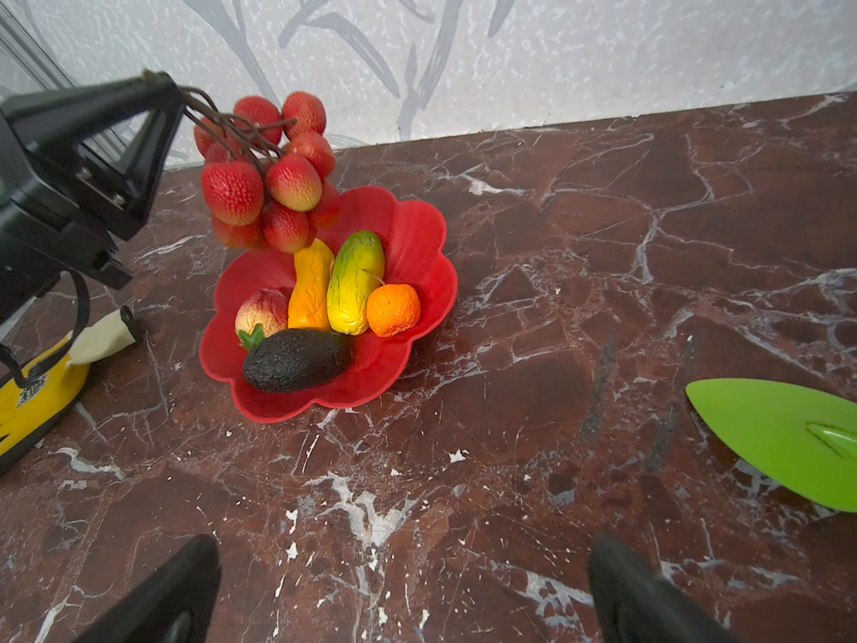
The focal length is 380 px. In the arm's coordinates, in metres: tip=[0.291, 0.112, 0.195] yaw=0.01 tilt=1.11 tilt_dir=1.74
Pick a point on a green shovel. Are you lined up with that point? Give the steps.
Green shovel: at (805, 446)
Where the gripper would land, going straight down: (481, 595)
Offset right in the picture: about 0.195 m
Offset up in the picture: about 0.063 m
Picture right, in the arm's axes = (cos(yaw), sin(yaw)) = (cos(0.01), sin(0.01)) = (1.000, 0.010)
Picture up, in the arm's axes = (-sin(yaw), cos(yaw)) = (-0.010, 1.000)
Move = offset right * picture right + offset up * picture up = 0.195 * (1.000, 0.010) + 0.063 * (-0.010, 1.000) = (0.194, 0.065) m
Goal = tip + move = (0.291, 0.112) + (0.194, 0.065) = (0.485, 0.177) m
Length of the move = sqrt(0.194^2 + 0.065^2) = 0.205 m
Lined up (within 0.02 m)? 0.205 >= 0.02, so no
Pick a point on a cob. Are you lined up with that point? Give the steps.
Cob: at (309, 286)
Where the gripper would land, going straight down: (481, 595)
Offset right in the picture: about -0.131 m
Offset up in the picture: about 0.239 m
Picture right, in the arm's axes = (cos(yaw), sin(yaw)) = (cos(0.01), sin(0.01)) = (1.000, 0.010)
Picture up, in the arm's axes = (-sin(yaw), cos(yaw)) = (-0.010, 1.000)
Move = offset right * picture right + offset up * picture up = -0.131 * (1.000, 0.010) + 0.239 * (-0.010, 1.000) = (-0.133, 0.238) m
Goal = tip + move = (0.291, 0.112) + (-0.133, 0.238) = (0.158, 0.350) m
Length of the move = sqrt((-0.133)^2 + 0.238^2) = 0.273 m
Lined up (within 0.02 m)? 0.273 >= 0.02, so no
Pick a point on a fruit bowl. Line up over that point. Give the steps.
Fruit bowl: at (417, 232)
Where the gripper would land, going straight down: (481, 595)
Offset right in the picture: about -0.022 m
Offset up in the picture: about 0.288 m
Picture right, in the arm's axes = (cos(yaw), sin(yaw)) = (cos(0.01), sin(0.01)) = (1.000, 0.010)
Picture up, in the arm's axes = (-sin(yaw), cos(yaw)) = (-0.010, 1.000)
Move = offset right * picture right + offset up * picture up = -0.022 * (1.000, 0.010) + 0.288 * (-0.010, 1.000) = (-0.025, 0.288) m
Goal = tip + move = (0.291, 0.112) + (-0.025, 0.288) = (0.266, 0.400) m
Length of the move = sqrt((-0.025)^2 + 0.288^2) = 0.289 m
Lined up before moving (within 0.02 m)? 0.289 >= 0.02, so no
